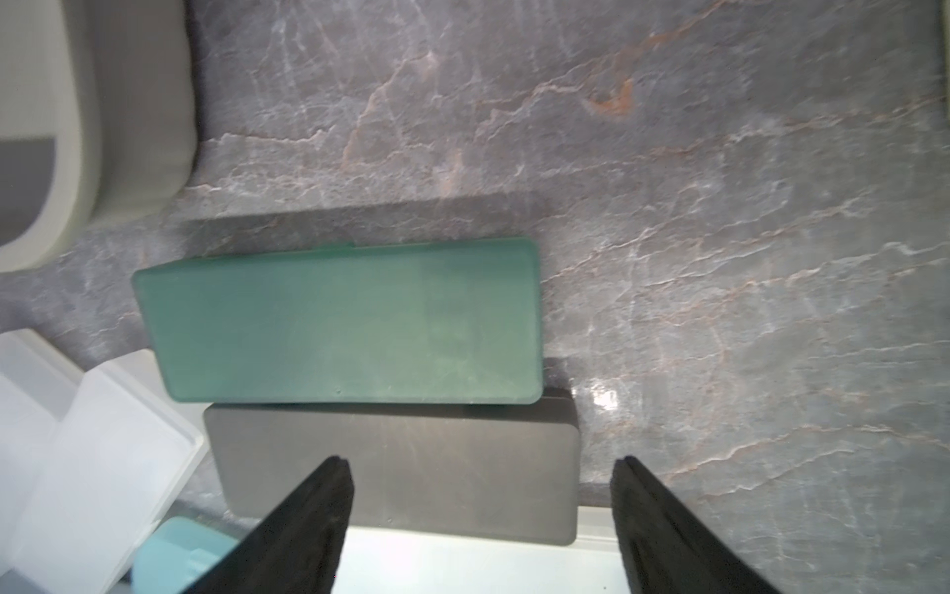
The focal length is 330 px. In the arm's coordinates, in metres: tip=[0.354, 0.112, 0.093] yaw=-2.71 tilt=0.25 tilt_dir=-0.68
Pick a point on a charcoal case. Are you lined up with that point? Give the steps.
Charcoal case: at (397, 464)
Going straight down, the gripper lands at: (491, 384)
Gap right in the image: about -0.046 m
Gap up in the image: about -0.045 m
Image right, in the arm's axes = (cos(yaw), sin(yaw)) = (cos(-2.71), sin(-2.71)) = (-0.908, -0.418)
Image up, in the arm's axes = (-sin(yaw), cos(yaw)) = (0.418, -0.908)
Move = gap right * image right + gap up * image up = -0.046 * (-0.908, -0.418) + (-0.045) * (0.418, -0.908) = (0.023, 0.060) m
Target = tip + move = (0.354, 0.112) + (0.023, 0.060) = (0.377, 0.172) m
Length of the move = sqrt(0.023^2 + 0.060^2) = 0.064 m
Lined up (within 0.02 m)? 0.064 >= 0.02, so no
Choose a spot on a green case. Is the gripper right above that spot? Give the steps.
Green case: at (350, 325)
Going straight down, the gripper lands at: (491, 384)
Gap right in the image: about -0.063 m
Gap up in the image: about 0.023 m
Image right, in the arm's axes = (cos(yaw), sin(yaw)) = (cos(-2.71), sin(-2.71)) = (-0.908, -0.418)
Image up, in the arm's axes = (-sin(yaw), cos(yaw)) = (0.418, -0.908)
Move = gap right * image right + gap up * image up = -0.063 * (-0.908, -0.418) + 0.023 * (0.418, -0.908) = (0.067, 0.005) m
Target = tip + move = (0.354, 0.112) + (0.067, 0.005) = (0.421, 0.117) m
Length of the move = sqrt(0.067^2 + 0.005^2) = 0.067 m
Lined up (within 0.02 m)? 0.067 >= 0.02, so no
